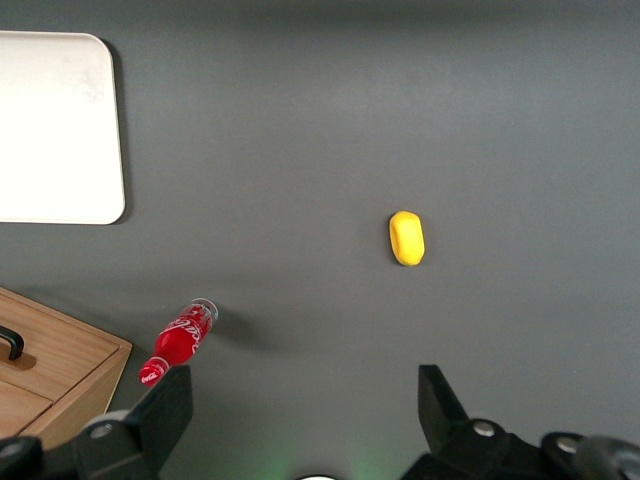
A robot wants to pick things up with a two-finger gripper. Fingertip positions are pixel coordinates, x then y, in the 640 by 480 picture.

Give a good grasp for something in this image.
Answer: [[384, 239], [426, 234]]

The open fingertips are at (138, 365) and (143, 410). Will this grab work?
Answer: No

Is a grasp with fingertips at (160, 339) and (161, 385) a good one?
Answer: Yes

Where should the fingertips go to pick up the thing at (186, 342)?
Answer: [[146, 342], [177, 371]]

